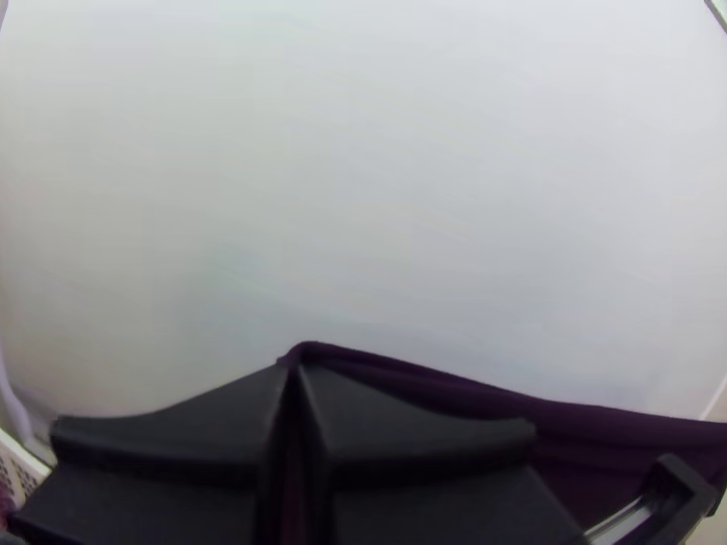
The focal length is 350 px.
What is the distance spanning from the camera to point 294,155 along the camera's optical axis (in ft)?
1.22

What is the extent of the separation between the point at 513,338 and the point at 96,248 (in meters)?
0.61

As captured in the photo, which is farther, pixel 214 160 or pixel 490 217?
pixel 490 217

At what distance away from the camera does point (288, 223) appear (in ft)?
1.30

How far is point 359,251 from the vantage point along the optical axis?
1.357 ft

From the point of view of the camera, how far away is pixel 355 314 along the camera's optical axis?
0.44 meters

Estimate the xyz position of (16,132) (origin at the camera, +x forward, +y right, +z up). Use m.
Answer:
(0.308, -0.531, 0.237)

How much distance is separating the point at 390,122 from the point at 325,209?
0.12m

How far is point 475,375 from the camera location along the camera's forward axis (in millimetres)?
480

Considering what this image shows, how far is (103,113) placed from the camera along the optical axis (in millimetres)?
326

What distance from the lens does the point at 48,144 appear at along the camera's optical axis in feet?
1.07

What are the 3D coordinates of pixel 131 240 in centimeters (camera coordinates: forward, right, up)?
(39.0, -30.6, 4.5)

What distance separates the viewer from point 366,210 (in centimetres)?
39.7

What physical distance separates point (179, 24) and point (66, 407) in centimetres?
75.4

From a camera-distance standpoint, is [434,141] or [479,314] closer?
[434,141]

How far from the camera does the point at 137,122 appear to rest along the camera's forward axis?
33.8 cm

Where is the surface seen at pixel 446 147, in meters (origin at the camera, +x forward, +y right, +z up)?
(0.375, 0.100, 0.140)

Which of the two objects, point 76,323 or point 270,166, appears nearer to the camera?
point 270,166

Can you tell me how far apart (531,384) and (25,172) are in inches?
34.39

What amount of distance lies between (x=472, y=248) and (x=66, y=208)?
56.6 centimetres

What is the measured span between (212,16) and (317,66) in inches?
5.79
